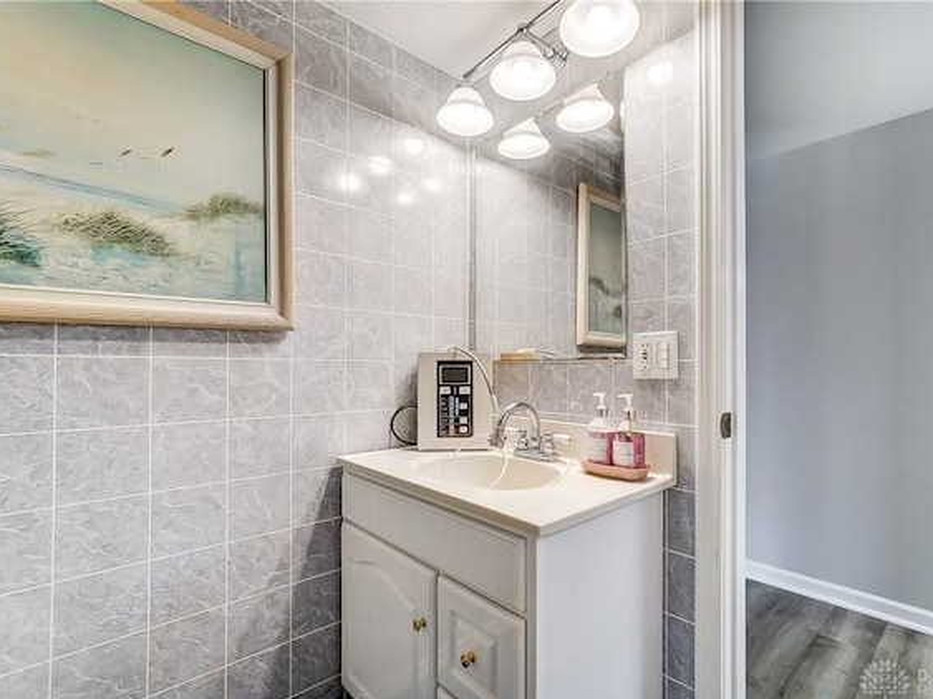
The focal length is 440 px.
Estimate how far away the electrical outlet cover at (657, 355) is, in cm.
112.7
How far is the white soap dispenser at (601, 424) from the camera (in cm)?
111.7
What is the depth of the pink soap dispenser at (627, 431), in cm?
106.3
